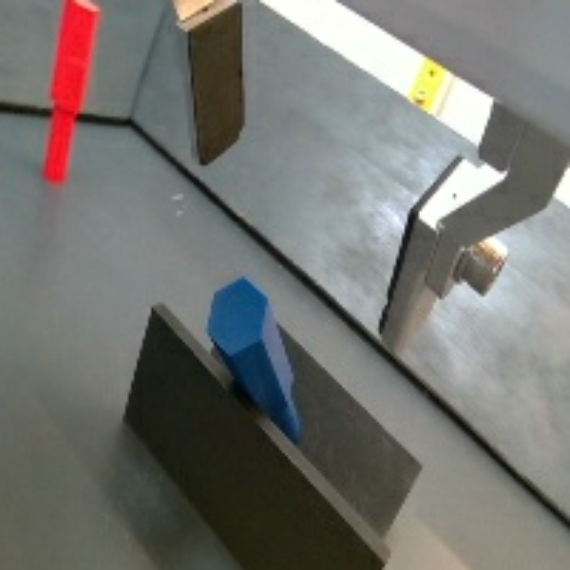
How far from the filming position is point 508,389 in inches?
14.34

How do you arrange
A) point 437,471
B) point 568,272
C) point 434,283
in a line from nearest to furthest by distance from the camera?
point 434,283 → point 437,471 → point 568,272

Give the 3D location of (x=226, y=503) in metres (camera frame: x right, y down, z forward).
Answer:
(-0.024, 0.068, 0.181)

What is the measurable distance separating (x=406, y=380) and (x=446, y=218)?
0.291 metres

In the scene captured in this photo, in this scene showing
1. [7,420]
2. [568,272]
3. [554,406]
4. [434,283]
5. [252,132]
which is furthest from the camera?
[252,132]

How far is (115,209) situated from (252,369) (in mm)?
236

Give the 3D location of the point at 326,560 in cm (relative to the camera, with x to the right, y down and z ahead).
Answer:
(1.5, 7.6, 16.0)

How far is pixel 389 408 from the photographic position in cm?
33.2

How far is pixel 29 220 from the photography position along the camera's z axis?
28.4 centimetres

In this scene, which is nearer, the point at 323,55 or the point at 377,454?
the point at 377,454

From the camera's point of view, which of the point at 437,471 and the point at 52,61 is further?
the point at 52,61

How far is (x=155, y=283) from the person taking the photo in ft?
0.993

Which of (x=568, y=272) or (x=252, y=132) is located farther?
(x=252, y=132)

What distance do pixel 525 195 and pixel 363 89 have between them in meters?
0.422

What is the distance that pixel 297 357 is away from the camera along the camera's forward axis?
24.9cm

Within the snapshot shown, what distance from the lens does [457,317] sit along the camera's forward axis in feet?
1.278

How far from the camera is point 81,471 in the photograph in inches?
6.99

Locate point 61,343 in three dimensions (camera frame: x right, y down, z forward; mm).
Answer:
(-114, 22, 222)

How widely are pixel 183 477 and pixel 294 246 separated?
25.7cm

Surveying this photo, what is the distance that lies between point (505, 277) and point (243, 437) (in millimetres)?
313

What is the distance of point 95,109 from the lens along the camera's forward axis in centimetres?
45.3

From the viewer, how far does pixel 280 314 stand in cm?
35.5

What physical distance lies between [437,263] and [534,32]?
0.169 feet
